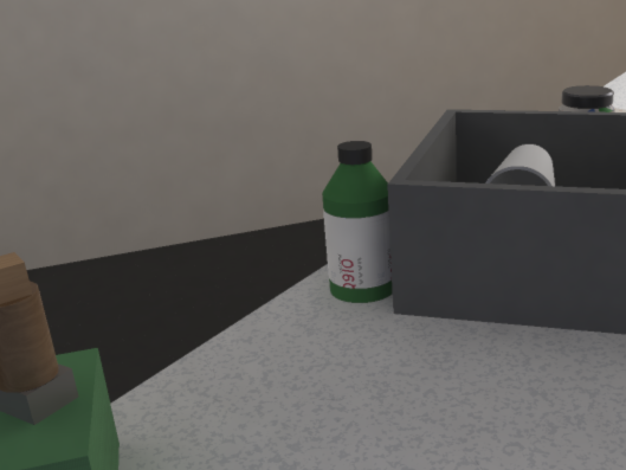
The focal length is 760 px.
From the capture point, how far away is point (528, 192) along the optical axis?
0.577 m

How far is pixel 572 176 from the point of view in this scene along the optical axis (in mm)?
807

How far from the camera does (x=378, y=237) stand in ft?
2.179

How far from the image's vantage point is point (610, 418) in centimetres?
49.6

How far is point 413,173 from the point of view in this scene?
0.650 meters

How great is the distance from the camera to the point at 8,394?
42.9 centimetres

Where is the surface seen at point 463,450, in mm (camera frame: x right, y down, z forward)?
(97, 140, 482)

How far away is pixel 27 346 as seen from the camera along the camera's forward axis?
1.363 feet

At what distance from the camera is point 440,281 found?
633 millimetres

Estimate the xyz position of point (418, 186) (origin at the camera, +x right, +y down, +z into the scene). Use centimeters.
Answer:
(8.5, -3.9, 60.7)

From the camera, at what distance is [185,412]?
1.814 ft

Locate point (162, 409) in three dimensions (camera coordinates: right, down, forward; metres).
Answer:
(-0.108, 0.126, 0.560)
